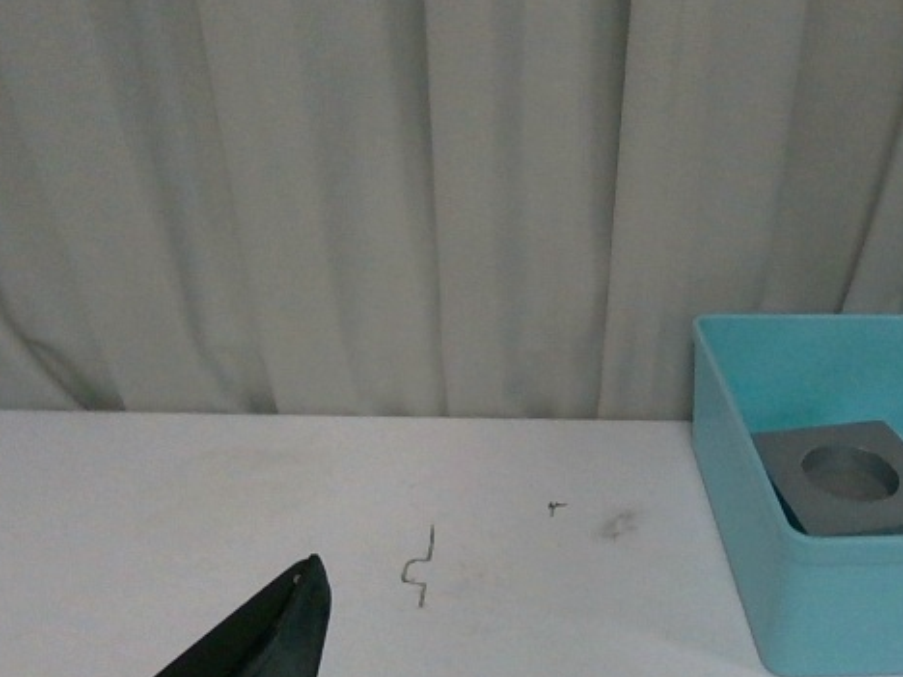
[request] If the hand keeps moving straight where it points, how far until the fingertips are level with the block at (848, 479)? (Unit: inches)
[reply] Approx. 10.6 in.
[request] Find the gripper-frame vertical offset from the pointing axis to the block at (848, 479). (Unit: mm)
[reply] Shift 179 mm down.
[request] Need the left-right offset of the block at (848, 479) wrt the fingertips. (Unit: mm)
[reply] Just about 153 mm right.
